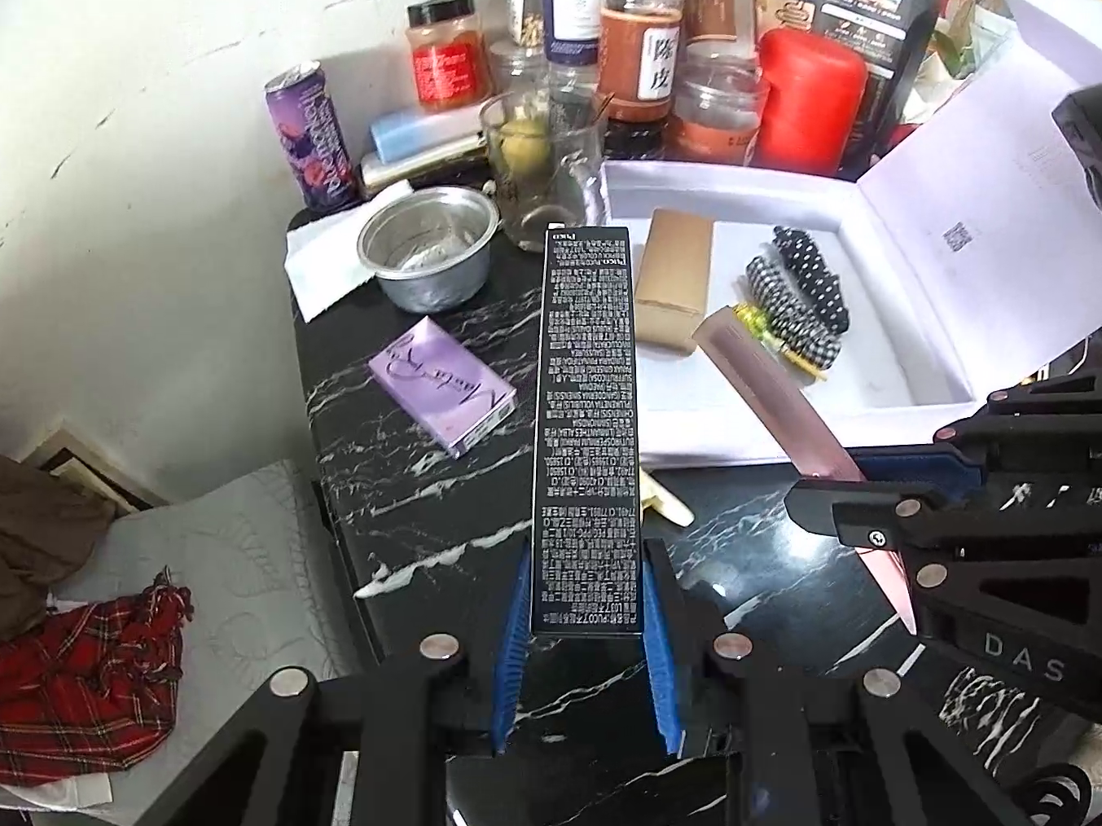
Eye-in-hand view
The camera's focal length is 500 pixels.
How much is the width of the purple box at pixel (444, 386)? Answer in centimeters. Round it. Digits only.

5

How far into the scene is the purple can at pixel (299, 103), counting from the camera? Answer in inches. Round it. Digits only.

12

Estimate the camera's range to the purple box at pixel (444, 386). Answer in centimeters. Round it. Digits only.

29

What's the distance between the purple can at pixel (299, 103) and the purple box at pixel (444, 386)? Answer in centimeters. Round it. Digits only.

29

